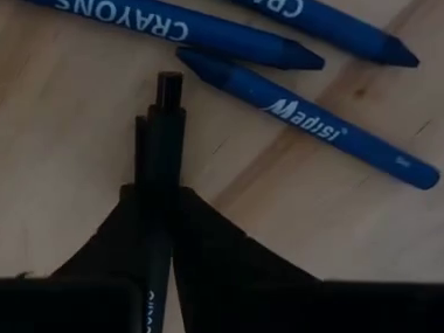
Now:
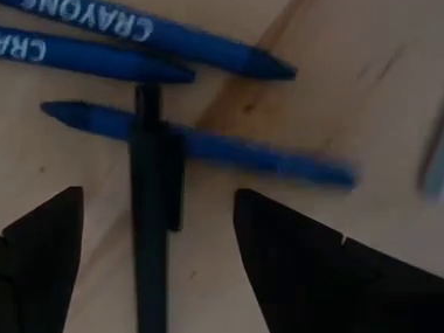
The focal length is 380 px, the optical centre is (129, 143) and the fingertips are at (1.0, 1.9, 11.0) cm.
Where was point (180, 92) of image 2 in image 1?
[302, 78]
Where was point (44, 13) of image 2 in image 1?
out of view
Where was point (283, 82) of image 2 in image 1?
[402, 69]
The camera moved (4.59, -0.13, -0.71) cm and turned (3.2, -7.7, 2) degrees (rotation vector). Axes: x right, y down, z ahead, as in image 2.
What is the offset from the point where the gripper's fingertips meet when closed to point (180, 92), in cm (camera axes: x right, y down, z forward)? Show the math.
Match in image 1: (302, 78)
Lens distortion: small
Corrected for the turn = (302, 78) rotated by (-3.2, 7.7, -2) degrees = (364, 88)
Shift in x = 364 - 180 = 184 px
Pixels from centre = 364 - 129 = 235 px
Depth = (focal length * move right - pixels from centre * move ahead) / shift = (380 * 4.59 - 235 * (-0.71)) / 184 = (1744.2 - (-166.85)) / 184 = 1911.05 / 184 = 10.4 cm
Right of the camera = (x - centre x) * depth / focal length = (180 - 129) * 10.4 / 380 = 1.4 cm
Down from the camera = (y - centre y) * depth / focal length = (92 - 143) * 10.4 / 380 = -1.4 cm
Offset = (right, down, depth) - fingertips = (1.4, -1.4, 10.4) - (1.0, 1.9, 11.0) = (0.4, -3.3, -0.6) cm
Between the fingers? no
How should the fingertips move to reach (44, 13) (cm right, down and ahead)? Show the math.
Match in image 1: out of view, so can't triangulate
Depth ~ 9.1 cm
Right of the camera = (x - centre x) * depth / focal length = (44 - 129) * 9.1 / 380 = -2.0 cm
Down from the camera = (y - centre y) * depth / focal length = (13 - 143) * 9.1 / 380 = -3.1 cm
Offset = (right, down, depth) - fingertips = (-2.0, -3.1, 9.1) - (1.0, 1.9, 11.0) = (-3.0, -5.0, -1.9) cm
Between the fingers? no
